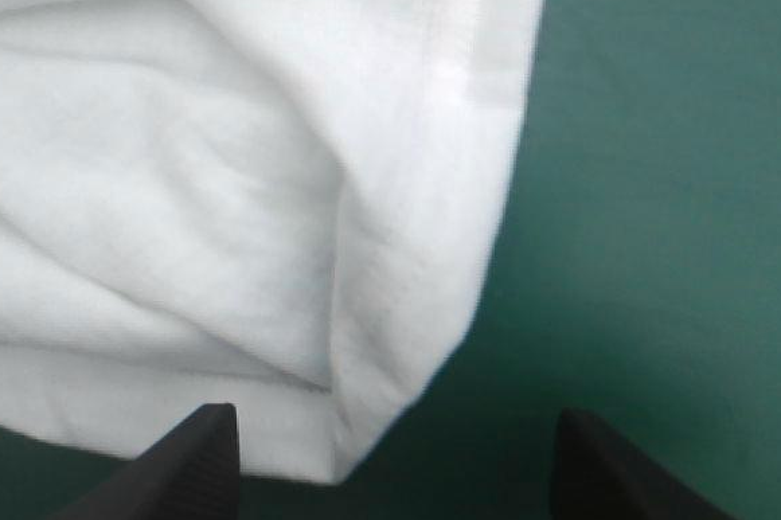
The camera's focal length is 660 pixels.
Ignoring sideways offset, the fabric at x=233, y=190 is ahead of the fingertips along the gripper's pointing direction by 23 mm.
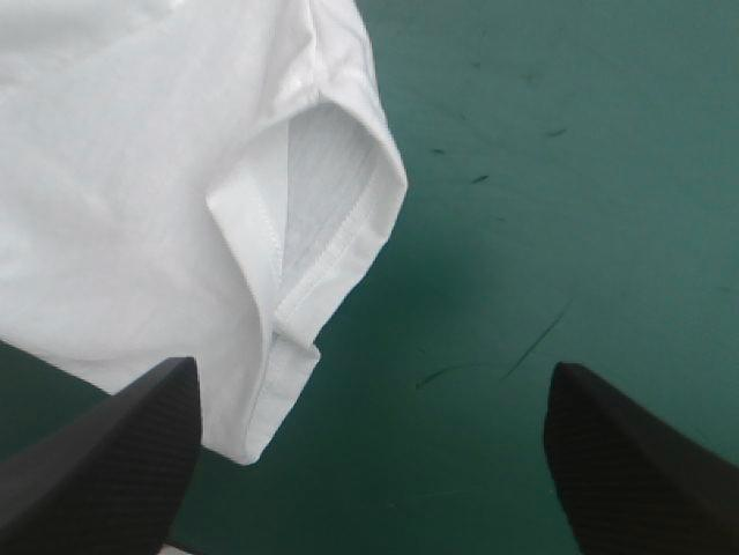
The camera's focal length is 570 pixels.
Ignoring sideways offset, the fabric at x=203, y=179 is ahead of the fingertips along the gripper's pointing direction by 99 mm.
